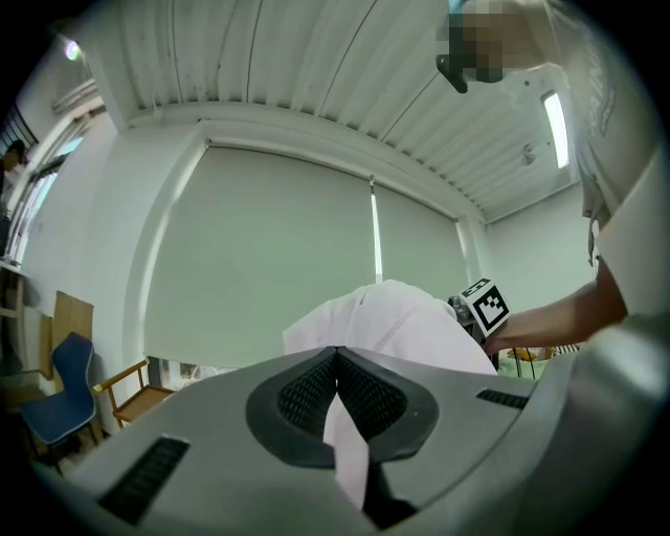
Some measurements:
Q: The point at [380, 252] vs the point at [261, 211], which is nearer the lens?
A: the point at [261, 211]
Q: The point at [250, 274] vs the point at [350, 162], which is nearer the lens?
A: the point at [250, 274]
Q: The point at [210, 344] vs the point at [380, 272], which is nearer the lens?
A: the point at [210, 344]
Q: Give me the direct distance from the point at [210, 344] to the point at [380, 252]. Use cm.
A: ~154cm
